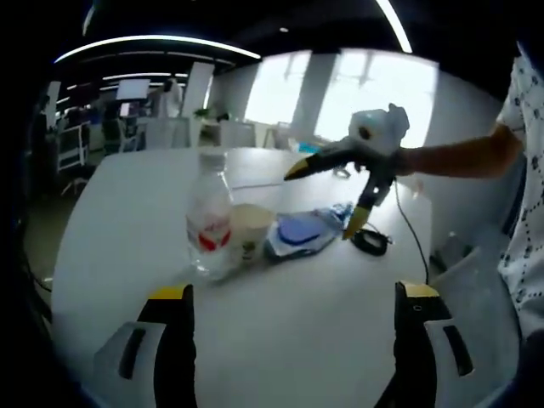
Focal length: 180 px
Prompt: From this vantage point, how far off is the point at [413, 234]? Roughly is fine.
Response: Around 57 centimetres.

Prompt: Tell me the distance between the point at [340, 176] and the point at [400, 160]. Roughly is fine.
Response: Around 83 centimetres.

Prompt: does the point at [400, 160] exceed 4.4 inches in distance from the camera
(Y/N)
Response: Y.

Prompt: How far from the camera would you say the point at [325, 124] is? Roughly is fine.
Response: Around 274 centimetres.

